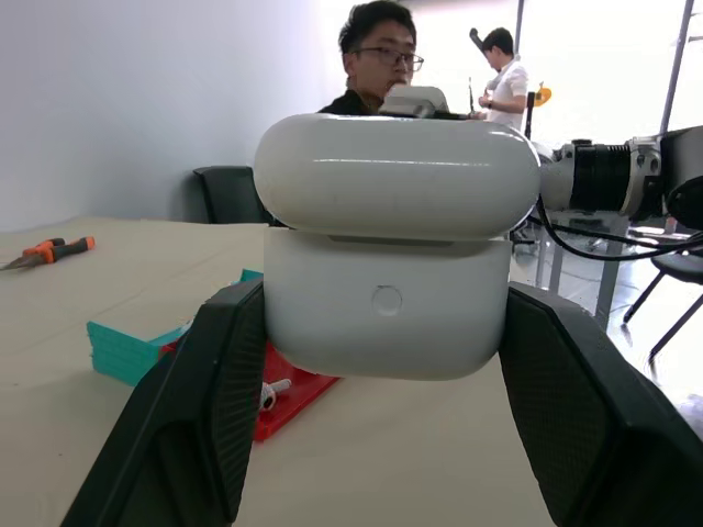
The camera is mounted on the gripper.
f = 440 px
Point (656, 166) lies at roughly 327 mm from the camera.
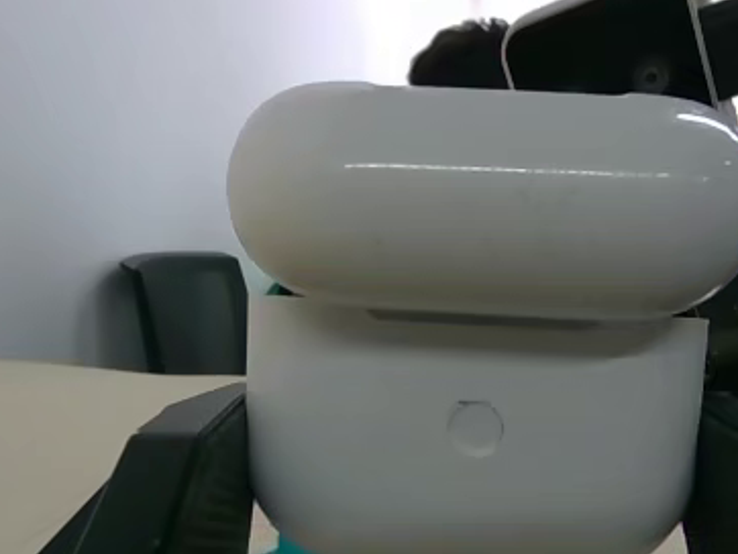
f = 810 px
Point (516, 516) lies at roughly 83 mm from the camera.
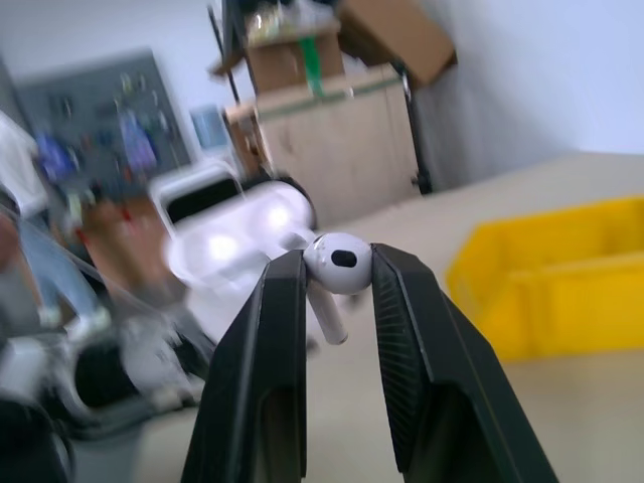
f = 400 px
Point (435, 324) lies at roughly 66 mm from the camera.
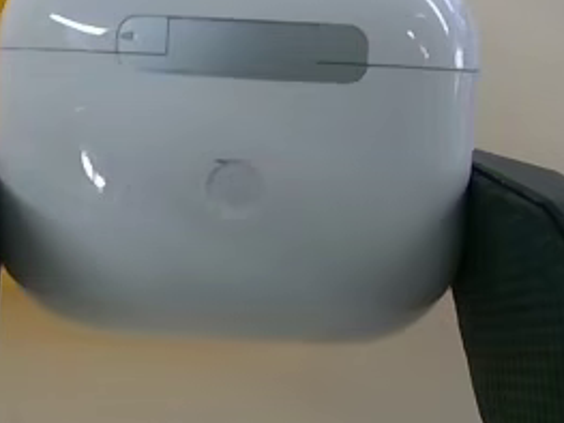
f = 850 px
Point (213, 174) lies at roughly 88 mm from the camera.
